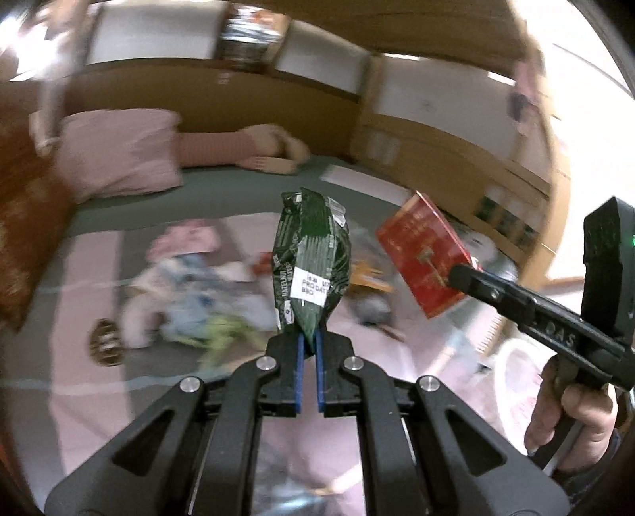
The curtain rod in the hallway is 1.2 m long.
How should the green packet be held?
Gently, without crushing it
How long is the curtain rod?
1.2 m
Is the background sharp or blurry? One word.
Blurry
What's the as-the-crow-flies distance from pixel x=458, y=328 to the bed seen at x=246, y=186? (Unit: cm)
78.3 centimeters
what depth is pixel x=286, y=308 at
(Unit: cm)
10.9 centimeters
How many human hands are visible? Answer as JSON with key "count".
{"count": 1}
Any idea how far the spot seen at x=422, y=257 is from the crumpled green wafer wrapper seen at x=311, y=262? (Unit: cm)
11.5 centimeters
How far from pixel x=454, y=175 is pixel x=291, y=288? (Unit: cm)
142.5 centimeters
